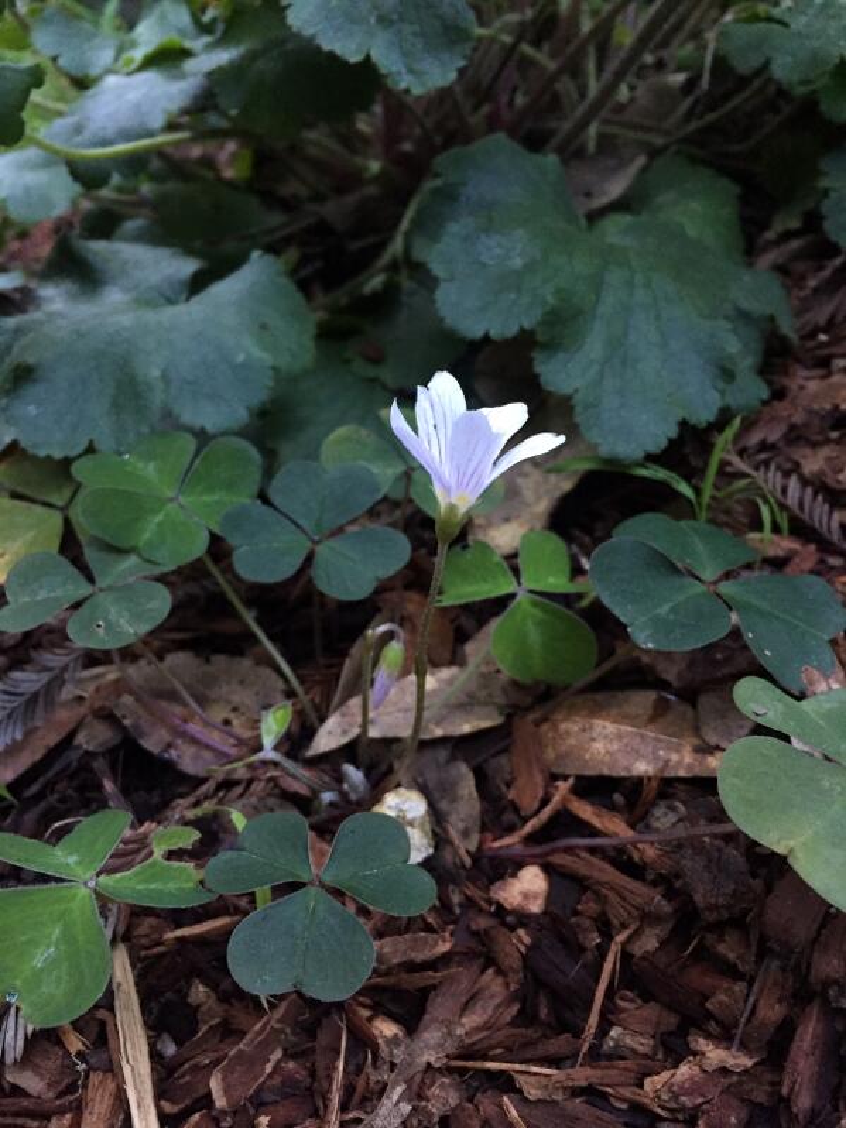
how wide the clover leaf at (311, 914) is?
5.6 centimetres
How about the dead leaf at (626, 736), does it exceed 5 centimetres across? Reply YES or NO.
NO
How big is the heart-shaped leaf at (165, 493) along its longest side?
6.2 centimetres
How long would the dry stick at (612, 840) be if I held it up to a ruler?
7.5 centimetres
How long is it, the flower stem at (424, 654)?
6.6 centimetres
